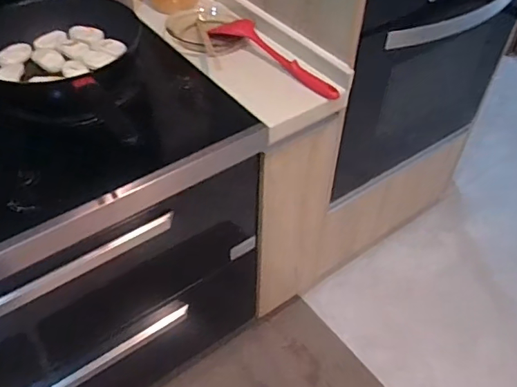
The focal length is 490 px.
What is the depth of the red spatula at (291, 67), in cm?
103.3
